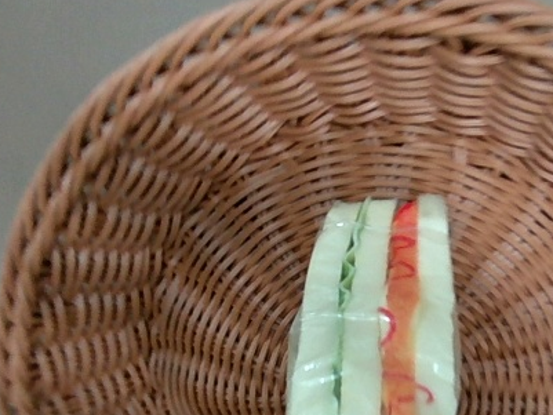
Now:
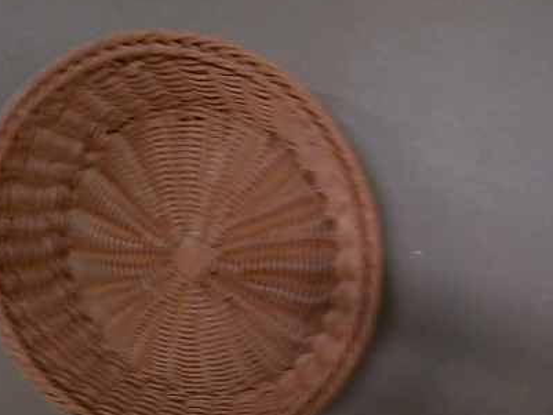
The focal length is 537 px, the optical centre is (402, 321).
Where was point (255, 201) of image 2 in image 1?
[528, 346]
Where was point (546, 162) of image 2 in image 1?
out of view
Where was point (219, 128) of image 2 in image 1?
[531, 210]
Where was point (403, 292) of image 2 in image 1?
out of view
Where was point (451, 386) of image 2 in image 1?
out of view
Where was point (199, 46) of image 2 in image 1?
out of view
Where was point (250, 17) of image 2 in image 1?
out of view
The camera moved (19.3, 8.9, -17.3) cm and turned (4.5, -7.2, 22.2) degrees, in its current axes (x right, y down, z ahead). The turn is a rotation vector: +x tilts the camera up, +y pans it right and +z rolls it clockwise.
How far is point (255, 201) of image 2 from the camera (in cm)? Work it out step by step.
Match in image 1: (528, 346)
Lens distortion: small
Without the rotation = (528, 346) rotated by (-4.5, 7.2, -22.2) degrees = (609, 324)
Parallax in x = 609 - 255 = 354 px
Pixels from centre = 609 - 402 = 207 px
Depth = (focal length * move right - pixels from centre * move ahead) / parallax = (537 * 19.3 - 207 * (-17.3)) / 354 = (10364.1 - (-3581.1)) / 354 = 13945.2 / 354 = 39.4 cm
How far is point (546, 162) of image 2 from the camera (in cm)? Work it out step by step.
Match in image 1: out of view, so can't triangulate
Depth by eye ~ 37.7 cm
